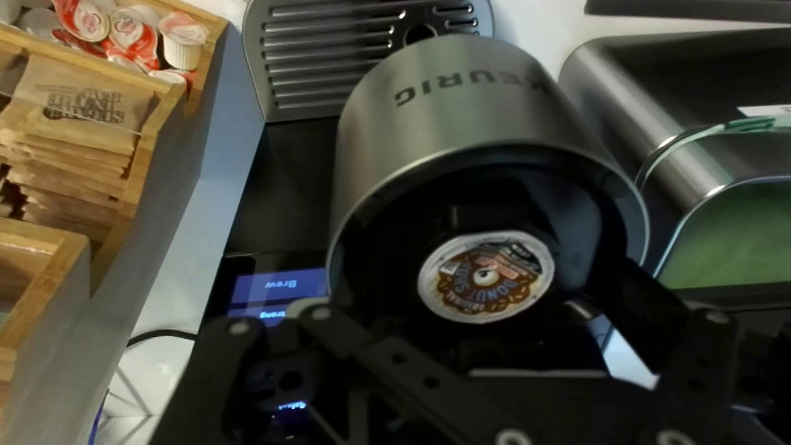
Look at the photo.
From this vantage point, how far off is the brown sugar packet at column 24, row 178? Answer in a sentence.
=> The camera is separated from the brown sugar packet at column 24, row 178 by 0.260 metres.
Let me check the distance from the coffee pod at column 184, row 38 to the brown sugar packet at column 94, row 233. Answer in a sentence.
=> The coffee pod at column 184, row 38 and the brown sugar packet at column 94, row 233 sit about 0.164 metres from each other.
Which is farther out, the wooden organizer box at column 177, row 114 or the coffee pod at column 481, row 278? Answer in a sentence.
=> From the camera's viewpoint, the farther of the wooden organizer box at column 177, row 114 and the coffee pod at column 481, row 278 is the wooden organizer box.
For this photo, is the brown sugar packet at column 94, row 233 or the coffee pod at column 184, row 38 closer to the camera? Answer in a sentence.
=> Weighing the brown sugar packet at column 94, row 233 against the coffee pod at column 184, row 38 for camera distance, the nearer is the brown sugar packet.
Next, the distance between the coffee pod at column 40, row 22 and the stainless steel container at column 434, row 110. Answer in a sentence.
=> The real-world distance between the coffee pod at column 40, row 22 and the stainless steel container at column 434, row 110 is approximately 0.345 metres.
